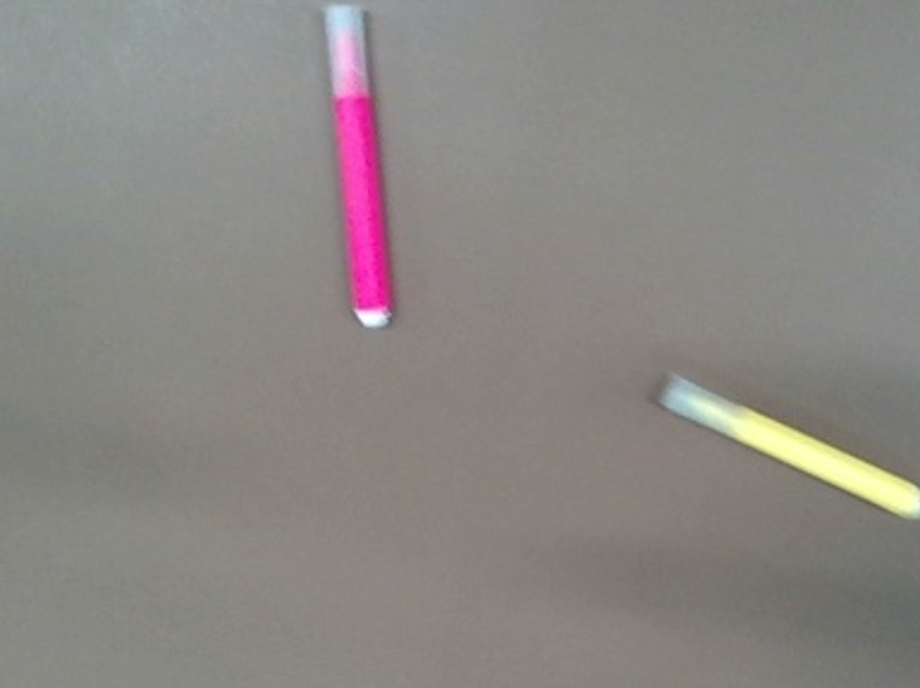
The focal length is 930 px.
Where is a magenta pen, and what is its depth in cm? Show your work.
Pixel: (342, 22)
Endpoints: (344, 4), (373, 326)
Apparent span = sqrt((373 - 344)^2 + (326 - 4)^2) = 323 px
Real span ≈ 13.4 cm
Distance = focal length * real span / apparent span = 930 * 13.4 / 323 = 38.6 cm
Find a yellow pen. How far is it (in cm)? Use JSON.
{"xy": [687, 400], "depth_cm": 42.3}
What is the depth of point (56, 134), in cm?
40.6
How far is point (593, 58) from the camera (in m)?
0.384
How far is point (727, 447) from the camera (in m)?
0.431
